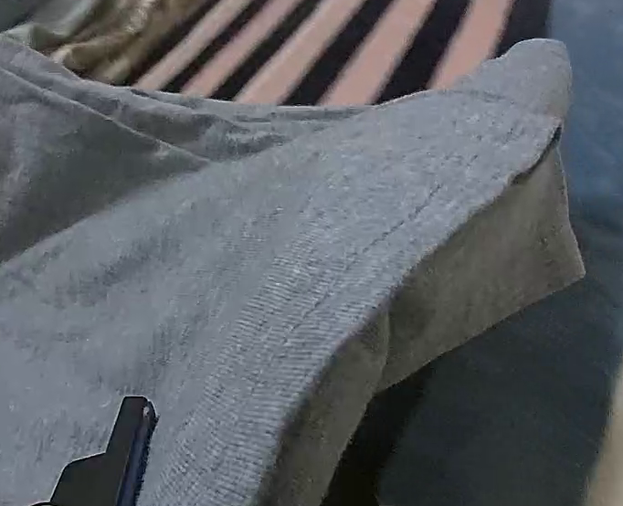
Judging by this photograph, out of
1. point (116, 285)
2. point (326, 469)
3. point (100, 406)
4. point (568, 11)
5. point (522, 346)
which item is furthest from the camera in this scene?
point (568, 11)

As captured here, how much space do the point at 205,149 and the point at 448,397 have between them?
12.4cm

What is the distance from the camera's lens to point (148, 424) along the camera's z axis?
10.2 cm

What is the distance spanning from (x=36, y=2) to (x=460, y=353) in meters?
0.47

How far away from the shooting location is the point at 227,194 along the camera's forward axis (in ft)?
0.57

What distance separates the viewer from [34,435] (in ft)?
0.46

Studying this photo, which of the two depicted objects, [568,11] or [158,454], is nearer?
[158,454]

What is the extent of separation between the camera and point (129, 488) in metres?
0.08

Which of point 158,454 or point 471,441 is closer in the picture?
point 158,454

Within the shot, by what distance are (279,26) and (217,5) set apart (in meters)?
0.14

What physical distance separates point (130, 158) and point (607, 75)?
0.25 meters

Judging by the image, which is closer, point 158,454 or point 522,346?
point 158,454

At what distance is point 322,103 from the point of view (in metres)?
0.34

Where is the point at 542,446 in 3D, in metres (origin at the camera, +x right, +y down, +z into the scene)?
(0.077, 0.061, 0.165)

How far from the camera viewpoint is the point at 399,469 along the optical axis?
17.6cm

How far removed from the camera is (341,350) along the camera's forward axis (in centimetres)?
8.8

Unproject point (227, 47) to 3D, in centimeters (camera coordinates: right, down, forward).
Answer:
(-6.7, -17.5, 45.3)

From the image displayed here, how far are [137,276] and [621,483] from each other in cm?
16.8

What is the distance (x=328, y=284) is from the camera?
9.9 centimetres

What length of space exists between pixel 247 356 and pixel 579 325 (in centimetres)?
14.4

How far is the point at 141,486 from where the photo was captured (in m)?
0.09

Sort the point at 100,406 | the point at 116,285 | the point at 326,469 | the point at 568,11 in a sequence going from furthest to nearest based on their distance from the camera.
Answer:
the point at 568,11 > the point at 116,285 > the point at 100,406 > the point at 326,469

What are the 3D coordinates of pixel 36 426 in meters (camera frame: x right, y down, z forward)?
(-0.078, 0.051, 0.143)
